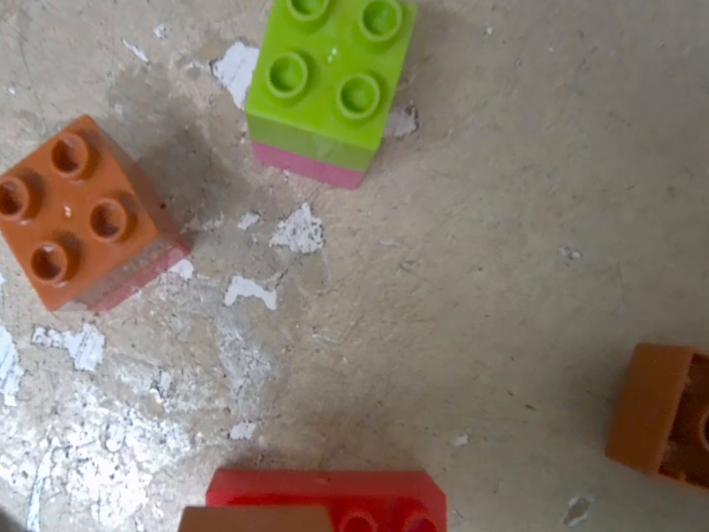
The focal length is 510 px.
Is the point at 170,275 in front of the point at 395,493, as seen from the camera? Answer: No.
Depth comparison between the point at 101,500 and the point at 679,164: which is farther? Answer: The point at 679,164.
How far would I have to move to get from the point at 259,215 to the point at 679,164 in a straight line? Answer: Approximately 4.8 inches.
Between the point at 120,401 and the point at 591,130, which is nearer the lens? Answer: The point at 120,401.
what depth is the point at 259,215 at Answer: Approximately 6.0 inches.
